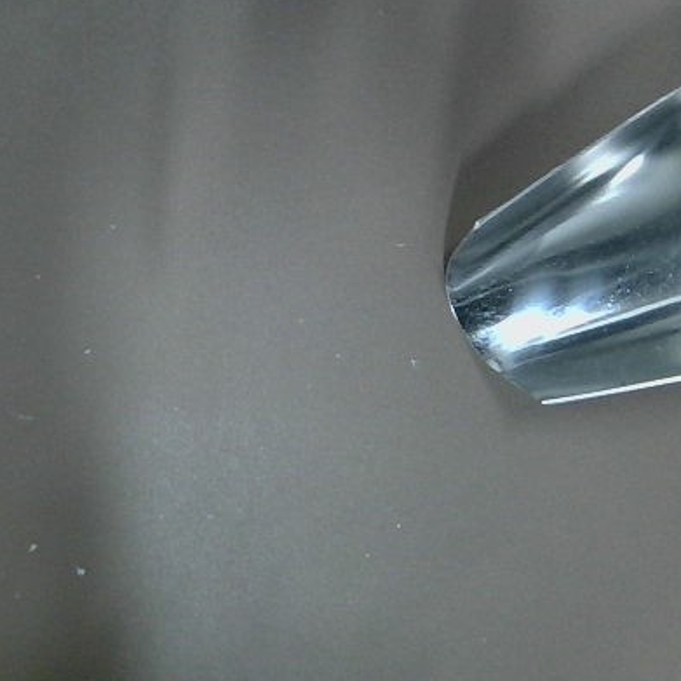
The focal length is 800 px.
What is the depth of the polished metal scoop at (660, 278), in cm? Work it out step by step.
Physical span ≈ 9.3 cm
Edge pixels: (630, 118), (680, 380)
Span in pixels = √((680 - 630)² + (380 - 118)²) = 267 px
Distance = focal length · physical span / span in pixels = 800 · 9.3 / 267 = 27.9 cm
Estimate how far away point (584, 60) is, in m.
0.28
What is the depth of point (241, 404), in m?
0.29
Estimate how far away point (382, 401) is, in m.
0.29
